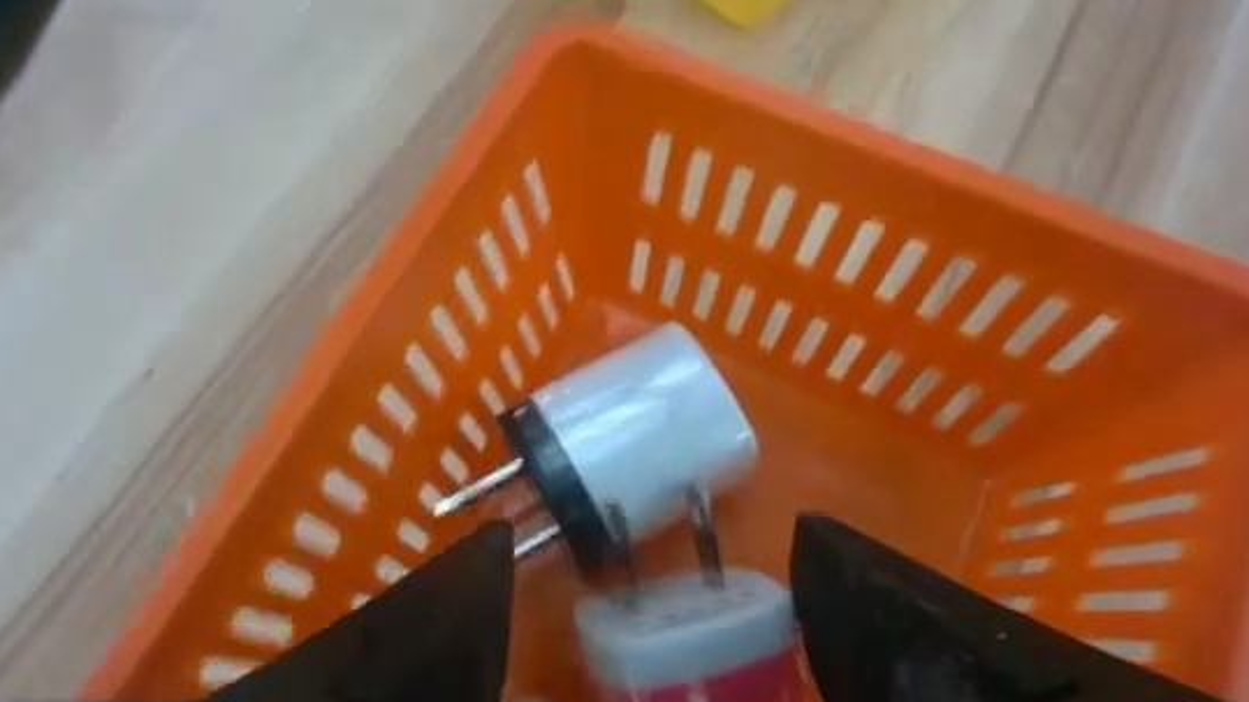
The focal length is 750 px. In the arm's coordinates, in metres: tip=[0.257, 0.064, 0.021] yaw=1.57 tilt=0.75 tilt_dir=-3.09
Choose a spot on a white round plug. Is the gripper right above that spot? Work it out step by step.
White round plug: at (631, 439)
Where the gripper would land: (661, 567)
Error right in the picture ≈ -0.004 m
Error up in the picture ≈ 0.017 m
Picture right, in the arm's axes = (cos(yaw), sin(yaw)) = (cos(1.57), sin(1.57)) = (0.001, 1.000)
Picture up, in the arm's axes = (-sin(yaw), cos(yaw)) = (-1.000, 0.001)
Move = error right × picture right + error up × picture up = -0.004 × (0.001, 1.000) + 0.017 × (-1.000, 0.001) = (-0.017, -0.004) m
New position = tip + move = (0.257, 0.064) + (-0.017, -0.004) = (0.240, 0.060) m
Length of the move = √((-0.017)² + (-0.004)²) = 0.017 m
Lined up (within 0.02 m)? 0.017 < 0.02, so yes
